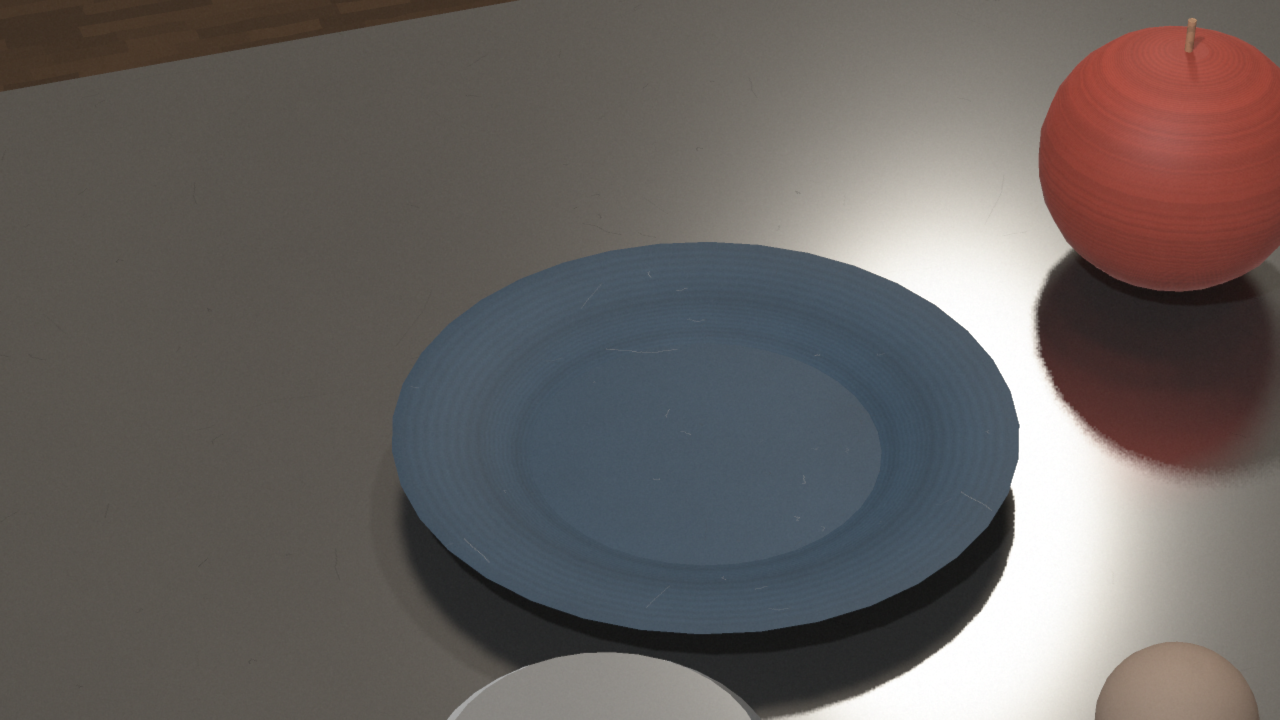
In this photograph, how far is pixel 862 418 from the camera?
0.81 meters

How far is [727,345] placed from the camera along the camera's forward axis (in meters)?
0.84

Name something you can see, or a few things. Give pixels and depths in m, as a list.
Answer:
- plate [705,437]: 0.807 m

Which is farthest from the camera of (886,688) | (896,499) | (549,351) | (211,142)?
(211,142)

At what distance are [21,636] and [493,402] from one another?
15.0cm

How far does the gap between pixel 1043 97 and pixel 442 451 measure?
281mm

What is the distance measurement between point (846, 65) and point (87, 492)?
322 mm

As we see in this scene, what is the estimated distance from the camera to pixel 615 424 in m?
0.81

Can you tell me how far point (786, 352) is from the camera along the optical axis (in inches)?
32.97

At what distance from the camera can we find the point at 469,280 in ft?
2.88

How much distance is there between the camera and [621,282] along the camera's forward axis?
0.85 meters

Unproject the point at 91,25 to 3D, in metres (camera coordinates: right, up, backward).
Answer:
(-0.515, 0.314, -2.644)

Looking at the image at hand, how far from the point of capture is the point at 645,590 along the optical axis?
0.74 meters

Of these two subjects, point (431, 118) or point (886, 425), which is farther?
point (431, 118)

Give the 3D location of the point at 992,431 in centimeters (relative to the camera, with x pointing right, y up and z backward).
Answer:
(9.9, -2.0, -79.2)

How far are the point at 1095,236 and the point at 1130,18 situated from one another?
18.6 centimetres

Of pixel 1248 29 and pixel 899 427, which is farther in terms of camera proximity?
pixel 1248 29

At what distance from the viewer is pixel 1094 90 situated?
32.90 inches
